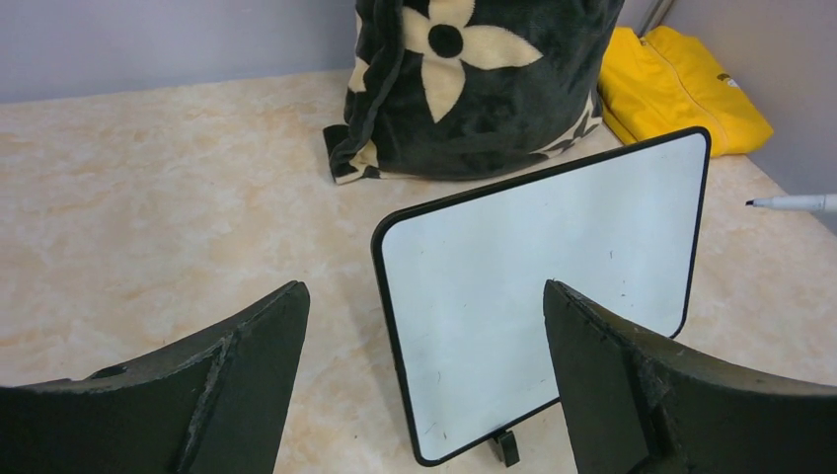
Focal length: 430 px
- Is the whiteboard at pixel (588, 224) closer to the image's right edge than to its left edge?
- yes
- Suppose the robot wants the marker at pixel (814, 204) dead centre in its view. Should it rotate the camera left or right?
- right
